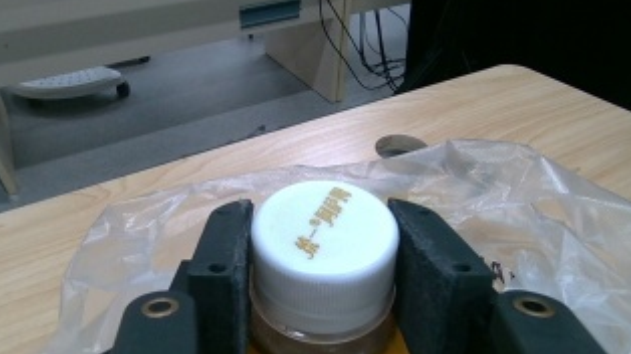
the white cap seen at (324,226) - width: 0.027 m.
